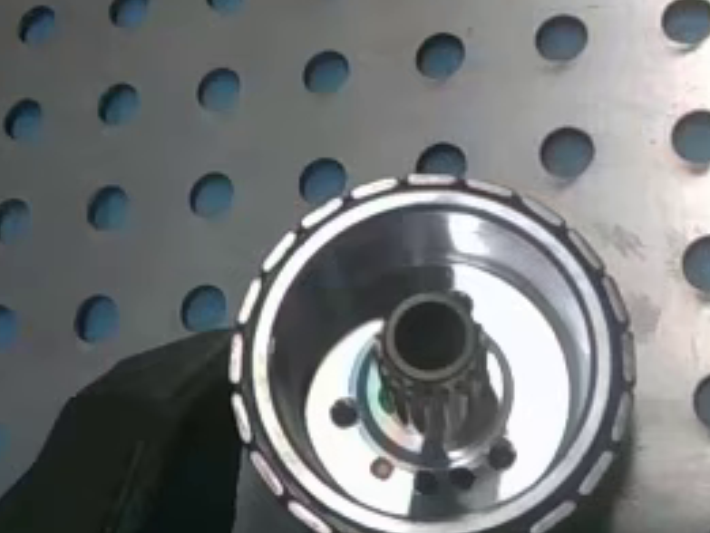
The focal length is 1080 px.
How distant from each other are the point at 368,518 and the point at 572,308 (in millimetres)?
29

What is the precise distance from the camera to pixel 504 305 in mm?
113

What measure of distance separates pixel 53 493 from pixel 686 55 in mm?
87

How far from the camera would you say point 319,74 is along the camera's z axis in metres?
0.141

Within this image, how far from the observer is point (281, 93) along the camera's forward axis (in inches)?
5.49

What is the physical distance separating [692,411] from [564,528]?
0.060ft

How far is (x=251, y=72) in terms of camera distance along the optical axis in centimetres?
14.2

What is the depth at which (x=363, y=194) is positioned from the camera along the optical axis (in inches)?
4.40

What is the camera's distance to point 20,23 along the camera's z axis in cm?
15.8

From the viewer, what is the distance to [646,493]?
0.358 feet

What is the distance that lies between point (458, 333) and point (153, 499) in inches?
1.42

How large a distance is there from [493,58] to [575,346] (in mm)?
42

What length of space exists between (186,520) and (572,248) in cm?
4.7

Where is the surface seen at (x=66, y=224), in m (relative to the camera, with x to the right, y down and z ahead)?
(-0.038, -0.006, 0.144)

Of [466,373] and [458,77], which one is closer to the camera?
[466,373]

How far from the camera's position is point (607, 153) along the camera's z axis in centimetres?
12.3

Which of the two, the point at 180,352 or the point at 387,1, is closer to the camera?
the point at 180,352

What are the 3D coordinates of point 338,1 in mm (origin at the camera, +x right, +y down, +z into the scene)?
(-2, -35, 142)

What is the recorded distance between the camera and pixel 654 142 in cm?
12.1

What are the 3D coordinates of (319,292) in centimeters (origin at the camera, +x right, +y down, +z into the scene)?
(-0.4, 0.3, 11.2)

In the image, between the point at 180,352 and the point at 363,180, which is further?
the point at 363,180
